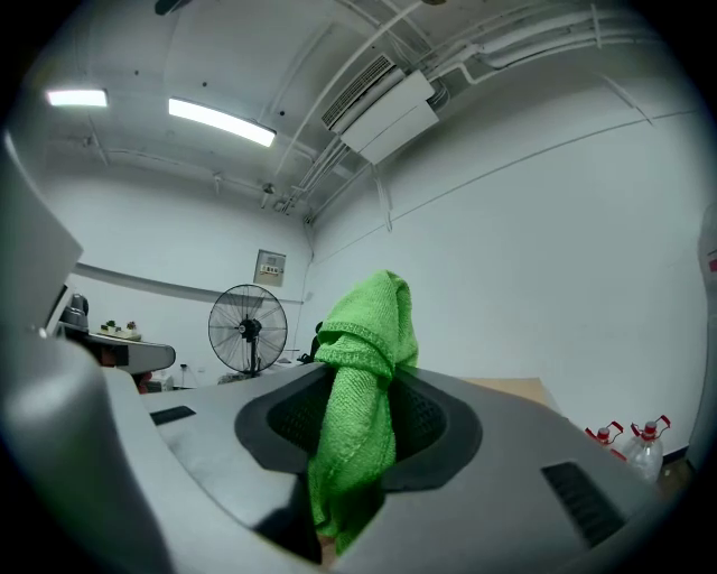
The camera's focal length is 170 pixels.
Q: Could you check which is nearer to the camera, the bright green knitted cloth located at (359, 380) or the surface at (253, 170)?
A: The bright green knitted cloth located at (359, 380)
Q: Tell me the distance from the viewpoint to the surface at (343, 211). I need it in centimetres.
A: 231.9 centimetres
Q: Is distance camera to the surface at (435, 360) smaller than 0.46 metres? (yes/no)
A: No
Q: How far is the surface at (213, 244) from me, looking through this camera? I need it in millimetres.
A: 1950 millimetres
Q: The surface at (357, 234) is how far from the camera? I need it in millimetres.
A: 1986 millimetres
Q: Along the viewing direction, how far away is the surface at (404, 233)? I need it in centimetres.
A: 147.8 centimetres
